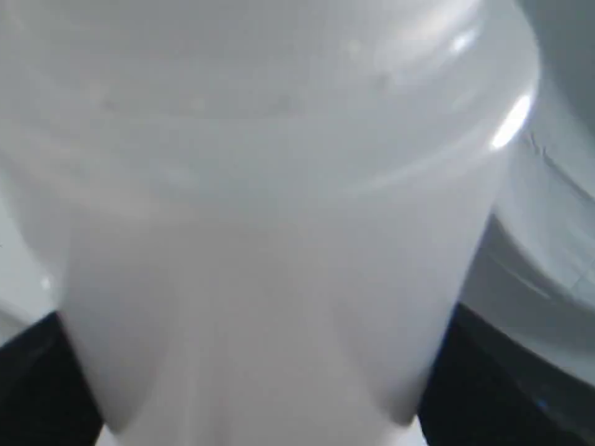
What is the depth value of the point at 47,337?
Around 3.5 in.

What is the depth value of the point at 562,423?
Around 2.7 in.

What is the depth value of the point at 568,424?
Around 2.7 in.

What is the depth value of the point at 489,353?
Around 3.5 in.

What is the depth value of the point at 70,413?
Around 3.7 in.

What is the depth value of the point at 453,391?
Around 3.9 in.

